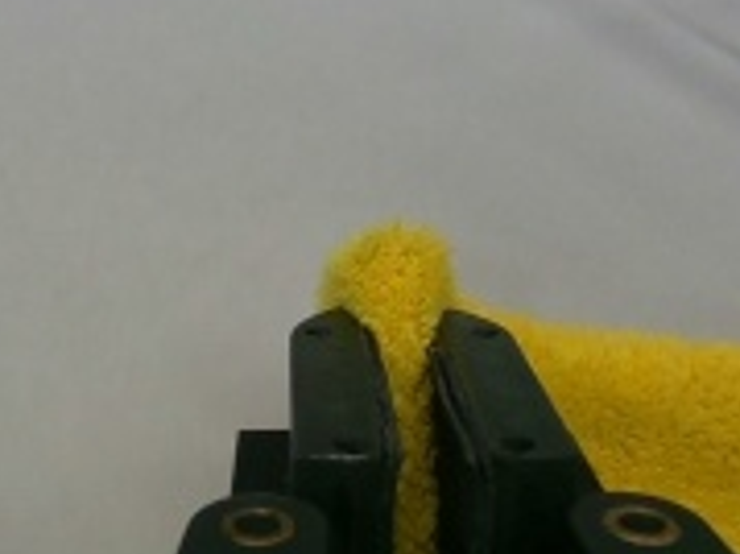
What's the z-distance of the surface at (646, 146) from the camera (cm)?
approximately 18.5 cm
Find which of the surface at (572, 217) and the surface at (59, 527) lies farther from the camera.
the surface at (572, 217)
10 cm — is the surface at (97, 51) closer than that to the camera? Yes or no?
no
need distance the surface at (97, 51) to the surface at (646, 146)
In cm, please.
approximately 11.9 cm
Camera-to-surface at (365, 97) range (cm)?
approximately 19.1 cm
